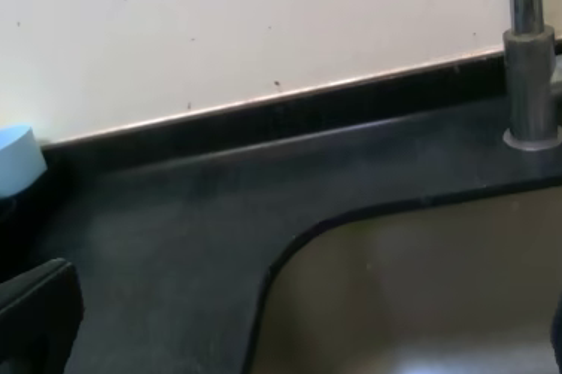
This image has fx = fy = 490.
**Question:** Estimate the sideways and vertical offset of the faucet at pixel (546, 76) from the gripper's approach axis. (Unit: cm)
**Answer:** right 16.7 centimeters; down 6.4 centimeters

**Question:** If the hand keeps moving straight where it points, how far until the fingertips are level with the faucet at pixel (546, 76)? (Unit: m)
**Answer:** ~0.274 meters

